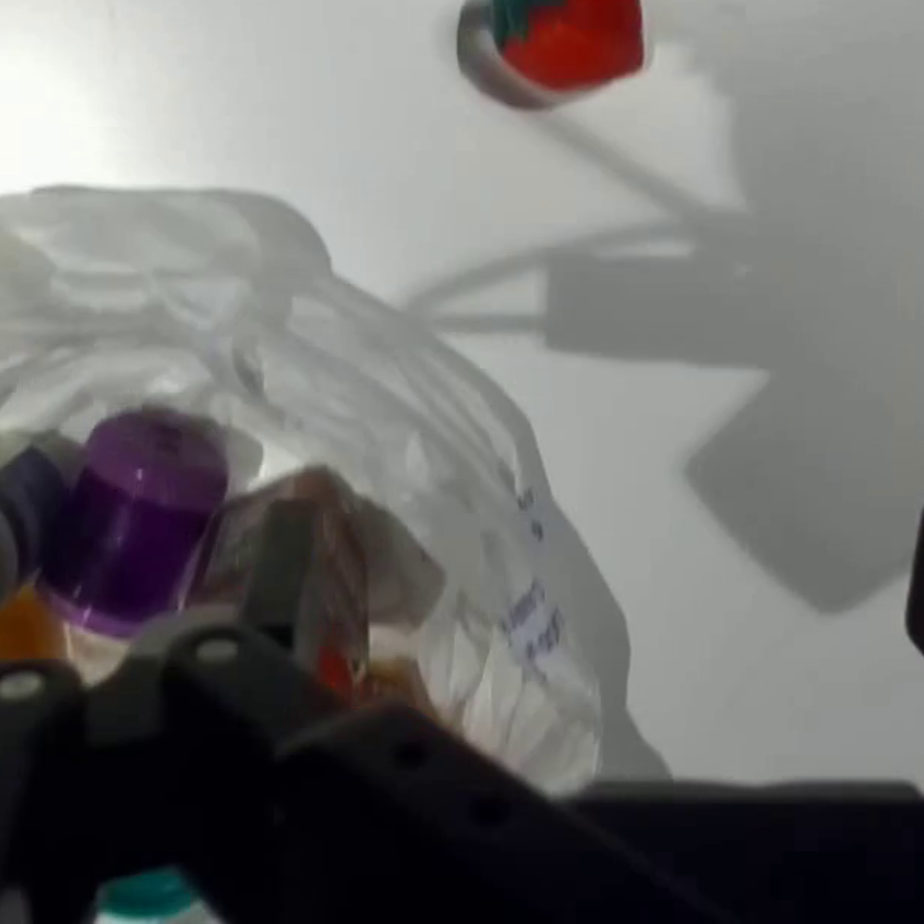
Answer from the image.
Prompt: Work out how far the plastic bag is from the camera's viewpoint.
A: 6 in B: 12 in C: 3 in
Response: B

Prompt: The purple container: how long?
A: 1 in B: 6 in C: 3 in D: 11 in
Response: C

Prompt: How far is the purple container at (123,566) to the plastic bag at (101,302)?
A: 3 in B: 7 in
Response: A

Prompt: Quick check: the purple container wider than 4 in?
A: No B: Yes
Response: A

